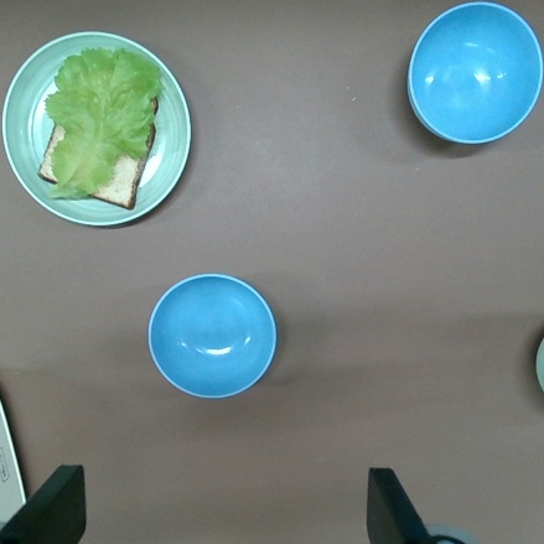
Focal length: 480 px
To fit around the green plate at pixel (27, 124), the fingers should spread 7.9 in.
From the lens, the green plate at pixel (27, 124) is about 20.4 in away.
The blue bowl at pixel (476, 67) is at a depth of 20.2 in.
